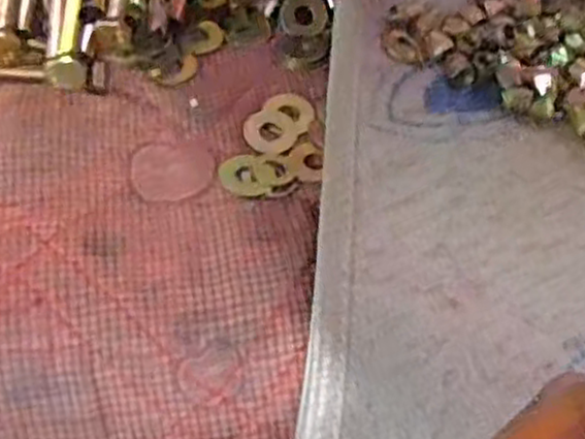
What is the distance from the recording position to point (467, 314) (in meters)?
0.297

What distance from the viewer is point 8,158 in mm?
322

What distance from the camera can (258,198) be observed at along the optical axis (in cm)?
32.7

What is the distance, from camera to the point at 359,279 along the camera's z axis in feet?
0.966

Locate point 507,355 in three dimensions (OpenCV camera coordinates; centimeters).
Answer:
(8.0, 5.0, 29.0)

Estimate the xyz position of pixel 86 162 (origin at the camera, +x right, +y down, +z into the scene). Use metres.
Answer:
(-0.087, -0.024, 0.327)

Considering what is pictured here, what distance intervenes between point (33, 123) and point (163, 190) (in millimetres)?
65

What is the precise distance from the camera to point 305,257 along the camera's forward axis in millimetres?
306

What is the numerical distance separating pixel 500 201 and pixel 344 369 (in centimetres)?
10.3

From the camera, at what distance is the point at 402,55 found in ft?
1.226

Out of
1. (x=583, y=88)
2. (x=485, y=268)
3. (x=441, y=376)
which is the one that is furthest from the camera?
(x=583, y=88)

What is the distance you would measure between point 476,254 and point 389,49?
0.117 metres

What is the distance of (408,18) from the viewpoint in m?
0.388

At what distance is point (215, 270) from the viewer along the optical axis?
0.301 meters

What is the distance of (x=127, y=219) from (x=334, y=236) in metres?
0.083

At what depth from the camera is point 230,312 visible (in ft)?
0.955

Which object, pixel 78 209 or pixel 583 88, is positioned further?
pixel 583 88

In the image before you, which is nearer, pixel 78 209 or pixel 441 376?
pixel 441 376

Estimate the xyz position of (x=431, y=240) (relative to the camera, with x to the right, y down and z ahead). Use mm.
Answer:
(56, 8, 314)

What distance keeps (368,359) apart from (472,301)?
4.9cm

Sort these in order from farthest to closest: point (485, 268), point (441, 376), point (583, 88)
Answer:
point (583, 88)
point (485, 268)
point (441, 376)

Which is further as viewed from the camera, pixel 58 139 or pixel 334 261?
pixel 58 139

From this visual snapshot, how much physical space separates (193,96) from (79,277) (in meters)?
0.111
